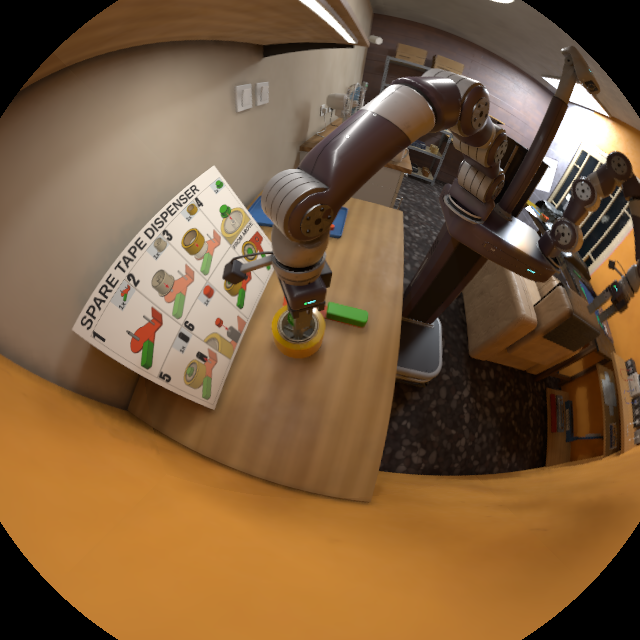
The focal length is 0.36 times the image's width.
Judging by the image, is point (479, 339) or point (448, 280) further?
point (479, 339)

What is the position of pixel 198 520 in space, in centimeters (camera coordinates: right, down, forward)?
(-10.2, 16.8, 11.8)

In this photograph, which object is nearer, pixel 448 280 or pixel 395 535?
pixel 395 535

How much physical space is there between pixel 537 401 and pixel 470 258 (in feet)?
5.556

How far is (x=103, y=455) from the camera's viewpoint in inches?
4.92

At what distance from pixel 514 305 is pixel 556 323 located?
0.286 m

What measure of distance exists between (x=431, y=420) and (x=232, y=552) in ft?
4.663

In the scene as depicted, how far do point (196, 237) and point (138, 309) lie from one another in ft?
0.572

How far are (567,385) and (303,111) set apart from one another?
3.134 meters

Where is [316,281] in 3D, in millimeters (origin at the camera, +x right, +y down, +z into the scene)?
(-5, -50, 293)

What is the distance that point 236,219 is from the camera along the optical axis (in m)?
0.454

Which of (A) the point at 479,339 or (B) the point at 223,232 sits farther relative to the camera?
(A) the point at 479,339

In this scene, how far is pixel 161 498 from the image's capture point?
123 millimetres

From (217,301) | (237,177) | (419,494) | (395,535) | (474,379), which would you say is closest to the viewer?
(395,535)

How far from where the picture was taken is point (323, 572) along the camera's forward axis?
3.59 inches

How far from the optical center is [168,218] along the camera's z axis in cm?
31.0

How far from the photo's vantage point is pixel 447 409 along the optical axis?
1.241m

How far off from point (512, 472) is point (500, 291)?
1306 millimetres

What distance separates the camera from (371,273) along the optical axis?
60.0cm

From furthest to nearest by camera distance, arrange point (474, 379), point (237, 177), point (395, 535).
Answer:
point (474, 379) > point (237, 177) > point (395, 535)

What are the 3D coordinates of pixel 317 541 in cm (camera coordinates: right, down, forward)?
(-0.2, 21.3, 14.6)

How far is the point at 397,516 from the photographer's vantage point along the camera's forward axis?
0.832 feet

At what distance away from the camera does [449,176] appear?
2.890 metres
